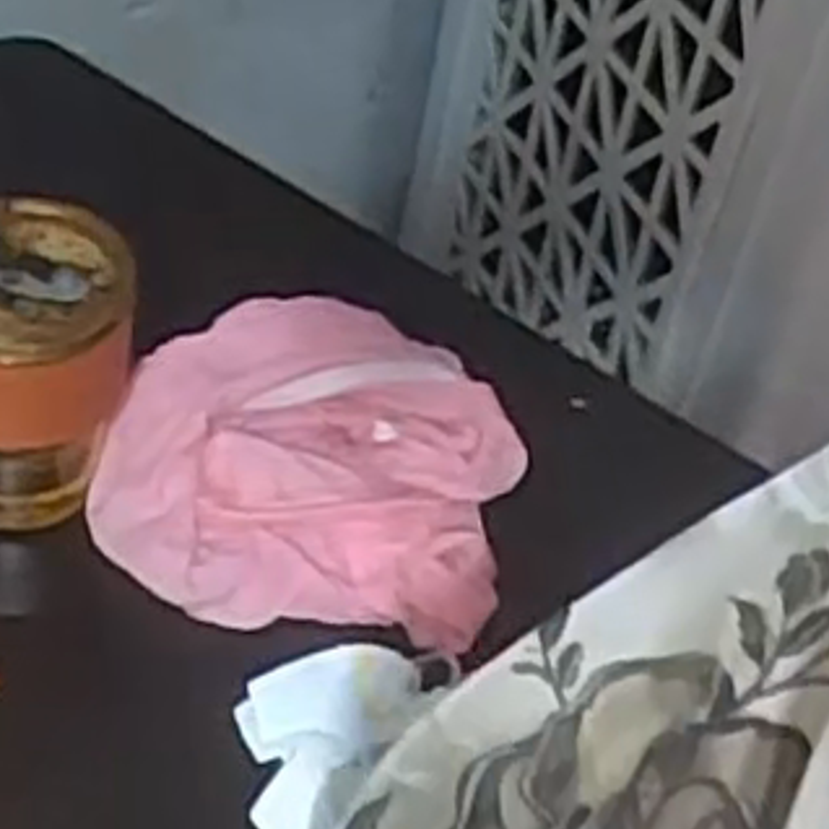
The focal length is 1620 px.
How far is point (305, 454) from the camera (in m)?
0.619
